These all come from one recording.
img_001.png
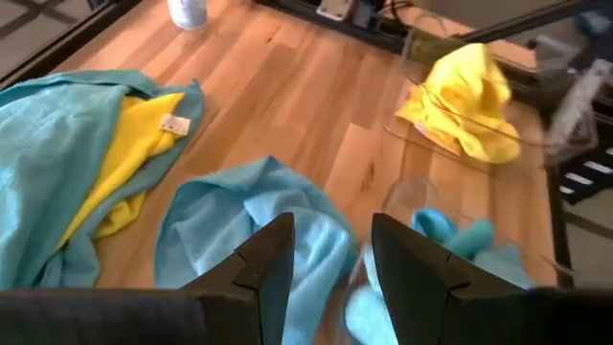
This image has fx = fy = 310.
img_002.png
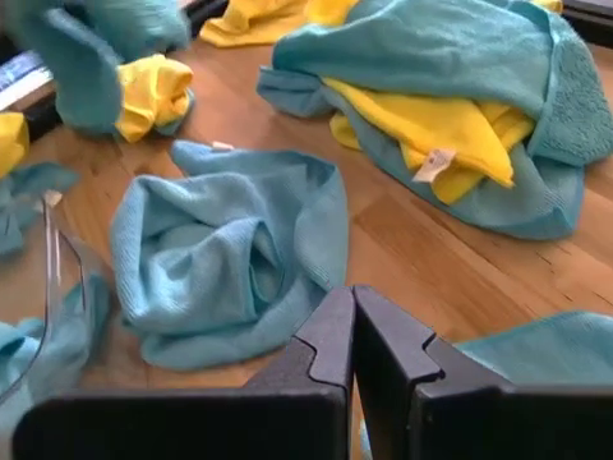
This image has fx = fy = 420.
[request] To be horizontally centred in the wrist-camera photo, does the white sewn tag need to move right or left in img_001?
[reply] right
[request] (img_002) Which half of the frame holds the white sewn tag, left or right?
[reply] right
